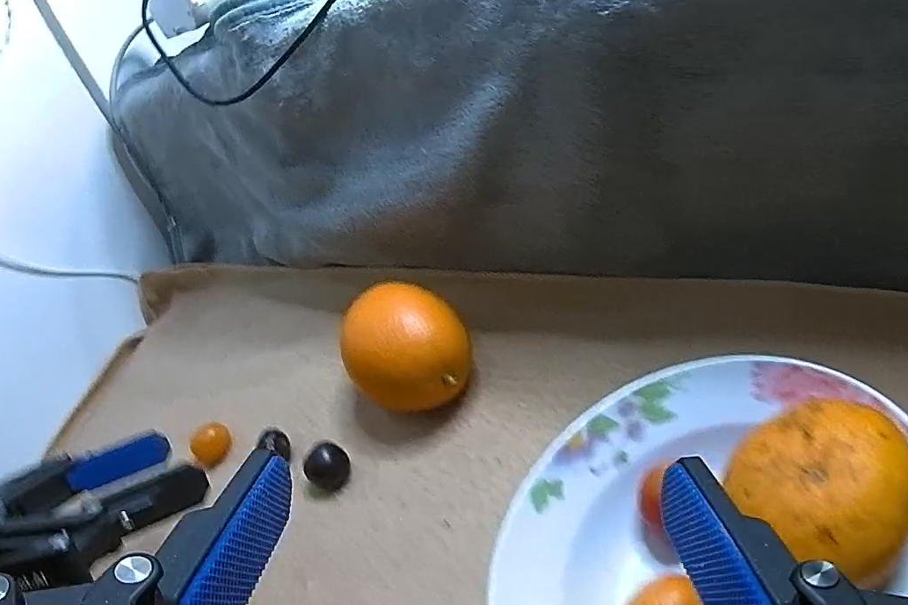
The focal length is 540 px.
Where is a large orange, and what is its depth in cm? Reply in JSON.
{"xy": [406, 349], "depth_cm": 25.7}
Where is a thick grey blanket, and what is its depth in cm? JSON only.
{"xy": [826, 91], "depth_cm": 16.1}
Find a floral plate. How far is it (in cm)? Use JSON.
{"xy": [572, 556], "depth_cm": 19.3}
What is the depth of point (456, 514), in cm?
24.1
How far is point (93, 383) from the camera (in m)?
0.42
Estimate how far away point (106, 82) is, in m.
0.39
